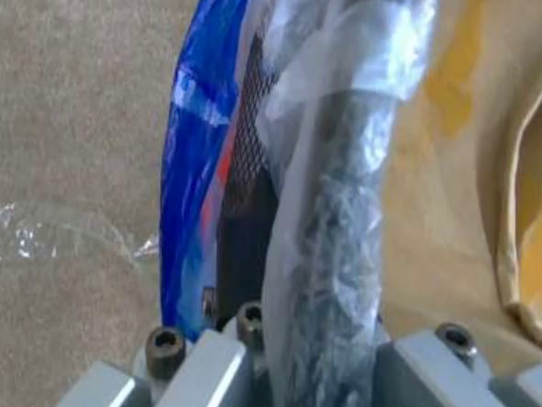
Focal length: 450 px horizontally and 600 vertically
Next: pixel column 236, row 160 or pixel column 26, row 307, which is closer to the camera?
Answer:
Pixel column 236, row 160 is closer.
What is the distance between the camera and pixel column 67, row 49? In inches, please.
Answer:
Estimated at 17.8in.
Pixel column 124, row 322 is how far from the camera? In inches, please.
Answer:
The depth is 17.8in.
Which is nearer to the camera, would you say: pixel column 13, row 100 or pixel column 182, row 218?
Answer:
Pixel column 182, row 218 is closer.
